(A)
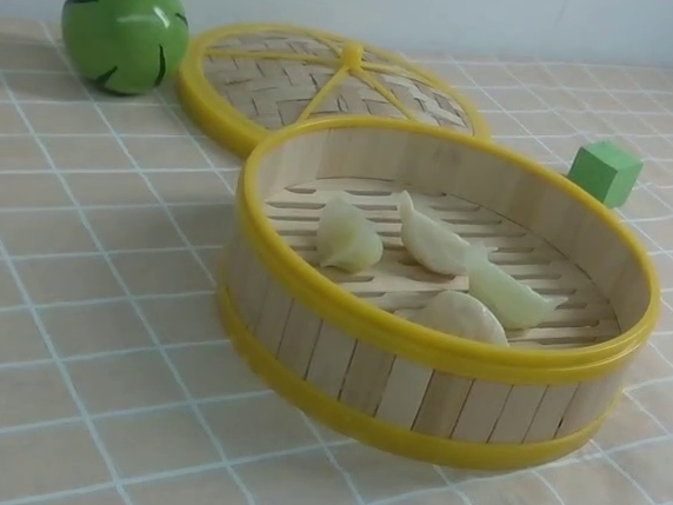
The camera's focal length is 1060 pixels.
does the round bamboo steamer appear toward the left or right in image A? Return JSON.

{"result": "right"}

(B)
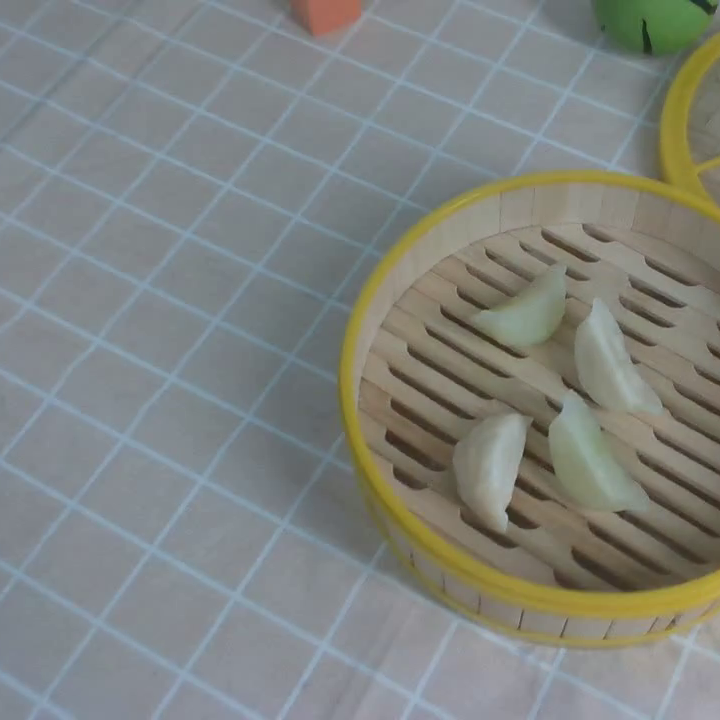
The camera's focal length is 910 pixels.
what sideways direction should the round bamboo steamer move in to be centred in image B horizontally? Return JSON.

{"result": "left"}

